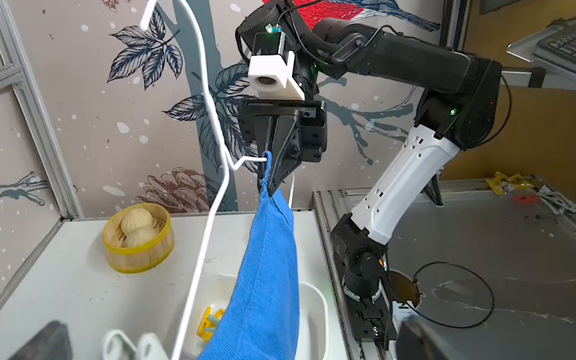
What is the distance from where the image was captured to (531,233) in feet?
2.79

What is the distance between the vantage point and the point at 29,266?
0.77 metres

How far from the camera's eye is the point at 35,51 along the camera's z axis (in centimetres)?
70.4

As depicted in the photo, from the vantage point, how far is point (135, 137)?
851 mm

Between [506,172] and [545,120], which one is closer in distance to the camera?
[545,120]

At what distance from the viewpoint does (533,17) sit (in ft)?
2.72

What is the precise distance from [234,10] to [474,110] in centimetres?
49.8

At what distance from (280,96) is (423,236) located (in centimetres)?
59.6

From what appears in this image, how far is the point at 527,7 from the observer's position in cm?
81.5

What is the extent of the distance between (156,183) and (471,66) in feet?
2.55

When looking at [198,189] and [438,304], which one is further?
[198,189]

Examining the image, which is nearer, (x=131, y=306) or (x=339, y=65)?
(x=339, y=65)

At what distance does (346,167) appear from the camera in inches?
37.64

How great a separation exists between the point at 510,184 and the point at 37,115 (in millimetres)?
1231

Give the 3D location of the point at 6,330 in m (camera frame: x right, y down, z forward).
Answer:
(-0.567, 0.286, 0.618)

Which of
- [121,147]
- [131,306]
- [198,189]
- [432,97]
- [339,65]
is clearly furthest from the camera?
[198,189]

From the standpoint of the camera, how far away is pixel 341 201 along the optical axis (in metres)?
0.95

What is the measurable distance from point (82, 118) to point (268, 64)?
72.5 cm

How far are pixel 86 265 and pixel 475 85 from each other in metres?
0.85

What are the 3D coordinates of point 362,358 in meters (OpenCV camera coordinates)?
(0.112, 0.270, 0.617)

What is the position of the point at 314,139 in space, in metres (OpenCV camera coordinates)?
(0.027, -0.046, 0.401)

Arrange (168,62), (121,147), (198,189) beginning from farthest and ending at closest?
1. (198,189)
2. (121,147)
3. (168,62)

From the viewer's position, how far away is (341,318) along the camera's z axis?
0.68m
